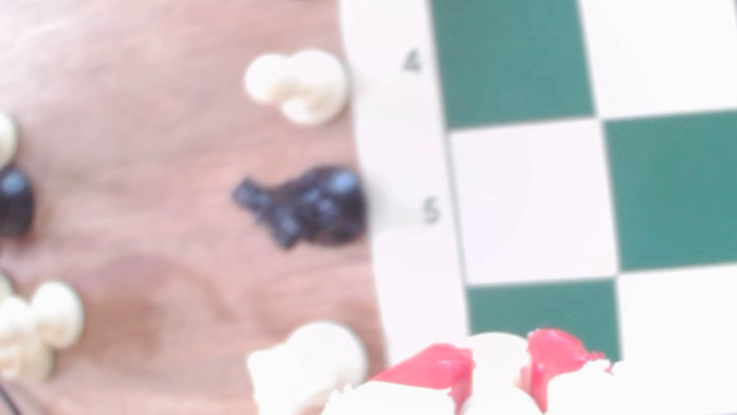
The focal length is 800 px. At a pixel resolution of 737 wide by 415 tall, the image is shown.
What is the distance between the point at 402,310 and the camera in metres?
0.20

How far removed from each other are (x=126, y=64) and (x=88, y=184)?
0.04m

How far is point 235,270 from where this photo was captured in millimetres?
213

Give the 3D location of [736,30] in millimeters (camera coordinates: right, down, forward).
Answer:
(85, -42, 166)

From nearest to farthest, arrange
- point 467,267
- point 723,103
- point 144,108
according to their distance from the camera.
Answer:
point 723,103 → point 467,267 → point 144,108

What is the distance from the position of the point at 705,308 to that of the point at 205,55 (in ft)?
0.48

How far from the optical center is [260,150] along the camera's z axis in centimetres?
20.8

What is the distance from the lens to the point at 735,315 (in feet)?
0.55

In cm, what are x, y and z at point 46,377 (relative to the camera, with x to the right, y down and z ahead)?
(-11.1, 5.8, 24.1)

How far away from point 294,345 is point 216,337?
0.03m

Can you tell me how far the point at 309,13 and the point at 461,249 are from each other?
0.237ft

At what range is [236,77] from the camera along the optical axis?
0.21 metres

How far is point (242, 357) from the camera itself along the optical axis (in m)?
0.21

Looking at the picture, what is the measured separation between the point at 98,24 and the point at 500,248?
138mm

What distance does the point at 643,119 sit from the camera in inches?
6.88

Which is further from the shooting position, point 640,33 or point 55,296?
point 55,296

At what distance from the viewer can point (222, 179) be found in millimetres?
212

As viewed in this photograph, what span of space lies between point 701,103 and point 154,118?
0.481 feet

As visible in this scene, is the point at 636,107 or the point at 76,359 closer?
the point at 636,107

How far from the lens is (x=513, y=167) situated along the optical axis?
0.610 ft

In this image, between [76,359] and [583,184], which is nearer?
[583,184]

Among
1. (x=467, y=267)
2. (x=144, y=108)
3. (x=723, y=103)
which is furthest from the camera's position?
(x=144, y=108)

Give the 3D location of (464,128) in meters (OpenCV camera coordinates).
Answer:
(0.023, -0.019, 0.189)
